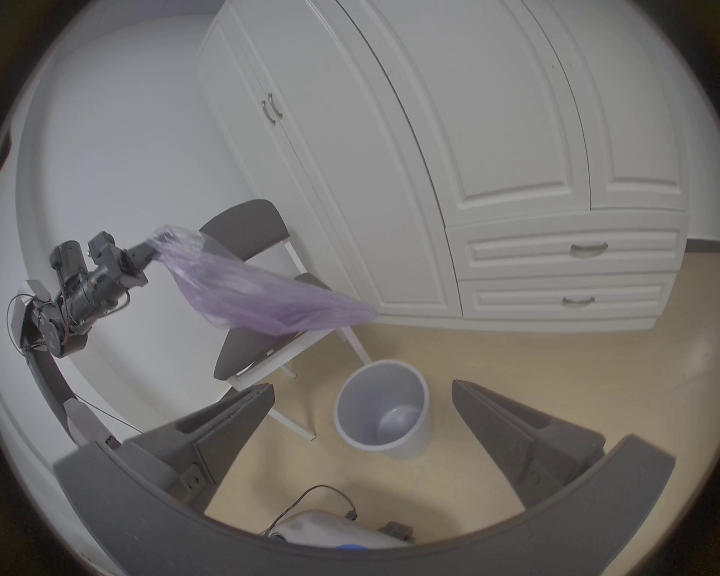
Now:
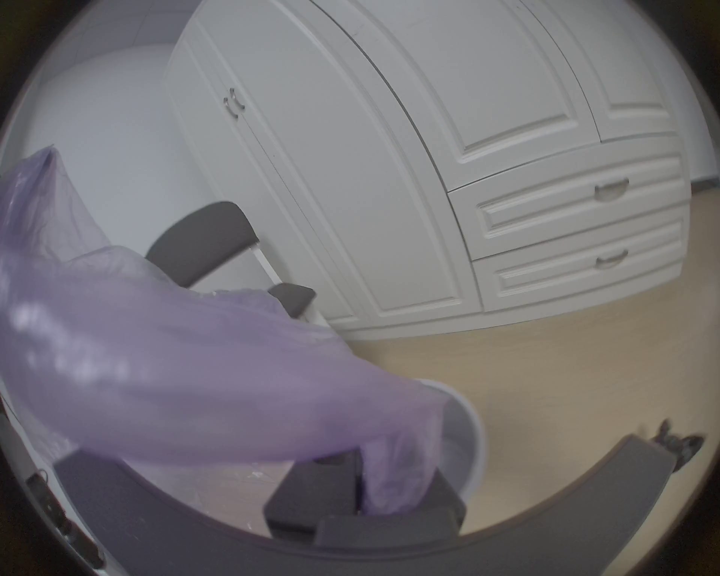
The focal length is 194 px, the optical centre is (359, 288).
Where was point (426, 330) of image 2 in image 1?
[417, 323]
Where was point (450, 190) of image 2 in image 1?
[447, 226]
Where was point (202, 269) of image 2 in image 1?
[242, 256]
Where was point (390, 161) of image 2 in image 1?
[405, 194]
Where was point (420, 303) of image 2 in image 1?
[414, 302]
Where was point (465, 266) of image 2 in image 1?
[452, 283]
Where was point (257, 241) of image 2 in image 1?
[288, 236]
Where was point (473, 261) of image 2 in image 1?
[458, 280]
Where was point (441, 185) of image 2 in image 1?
[442, 221]
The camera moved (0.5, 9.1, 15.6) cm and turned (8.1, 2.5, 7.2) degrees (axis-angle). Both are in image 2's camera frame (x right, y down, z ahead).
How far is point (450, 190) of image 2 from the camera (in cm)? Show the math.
In image 1: (447, 226)
Lens distortion: too large to triangulate
Depth by eye: about 38.8 cm
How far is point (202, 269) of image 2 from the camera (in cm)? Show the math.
In image 1: (242, 256)
Lens distortion: too large to triangulate
Depth by eye: about 49.8 cm
